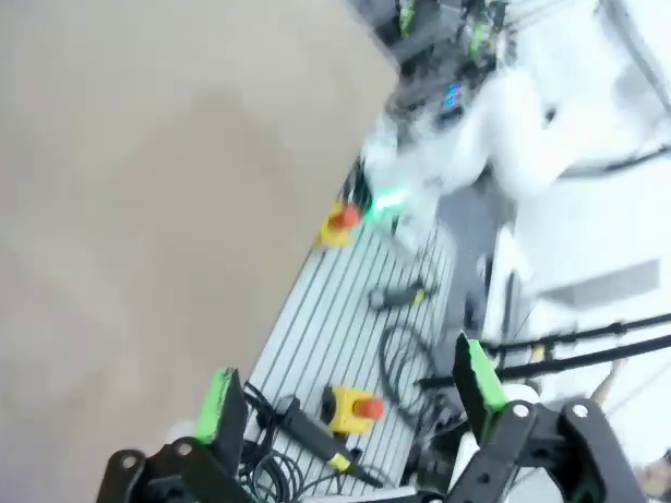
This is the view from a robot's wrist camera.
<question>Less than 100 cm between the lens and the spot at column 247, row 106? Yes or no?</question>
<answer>Yes.</answer>
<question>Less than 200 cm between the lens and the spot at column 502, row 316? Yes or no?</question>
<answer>Yes.</answer>
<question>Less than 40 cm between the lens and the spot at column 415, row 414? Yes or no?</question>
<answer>No.</answer>
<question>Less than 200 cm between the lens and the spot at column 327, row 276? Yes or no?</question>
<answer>Yes.</answer>
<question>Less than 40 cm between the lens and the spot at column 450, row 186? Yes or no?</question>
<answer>No.</answer>
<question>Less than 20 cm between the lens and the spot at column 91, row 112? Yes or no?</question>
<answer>No.</answer>
